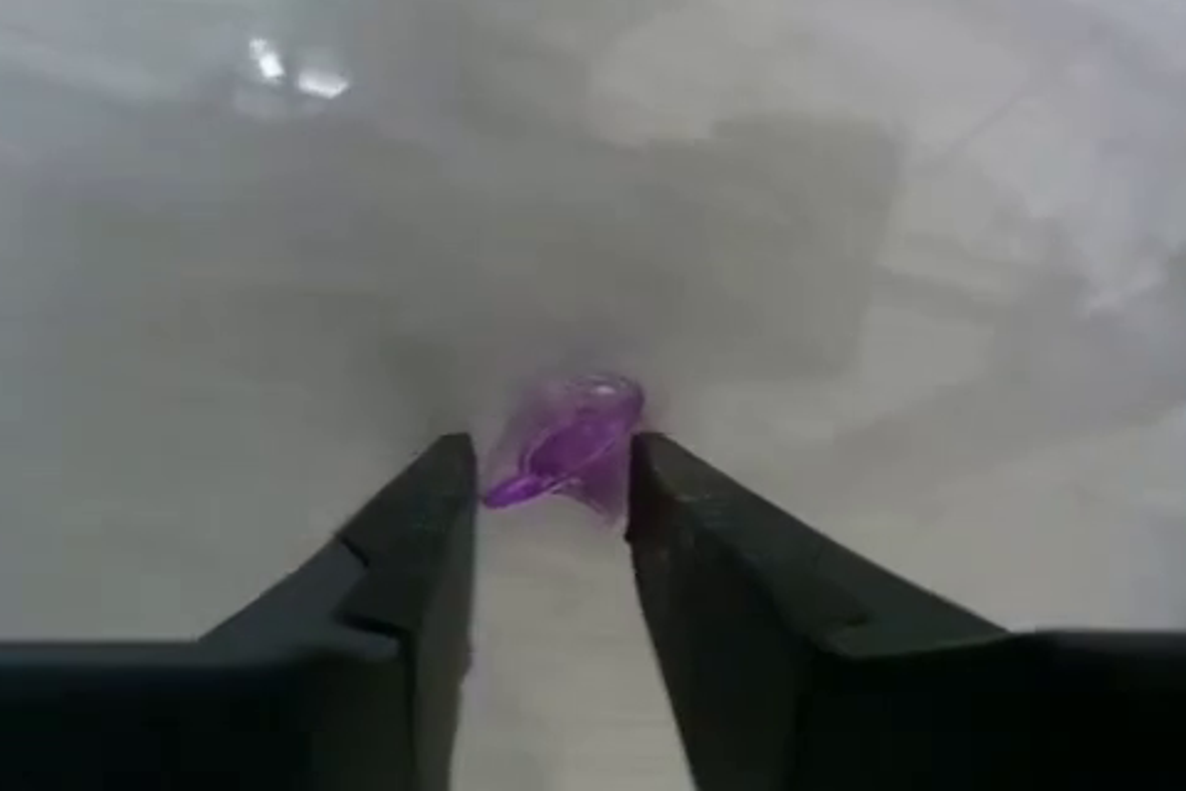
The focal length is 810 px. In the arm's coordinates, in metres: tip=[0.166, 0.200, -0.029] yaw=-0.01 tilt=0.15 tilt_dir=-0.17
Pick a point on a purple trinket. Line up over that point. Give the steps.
Purple trinket: at (567, 446)
Spot straight below the gripper: (570, 477)
Error right in the image: about -0.003 m
Error up in the image: about 0.009 m
Image right, in the arm's axes = (cos(yaw), sin(yaw)) = (cos(-0.01), sin(-0.01)) = (1.000, -0.010)
Image up, in the arm's axes = (-sin(yaw), cos(yaw)) = (0.010, 1.000)
Move = error right * image right + error up * image up = -0.003 * (1.000, -0.010) + 0.009 * (0.010, 1.000) = (-0.003, 0.009) m
Goal = tip + move = (0.166, 0.200) + (-0.003, 0.009) = (0.163, 0.209) m
Distance to move = sqrt((-0.003)^2 + 0.009^2) = 0.009 m
Lined up before the move (within 0.02 m)? 0.009 < 0.02, so yes
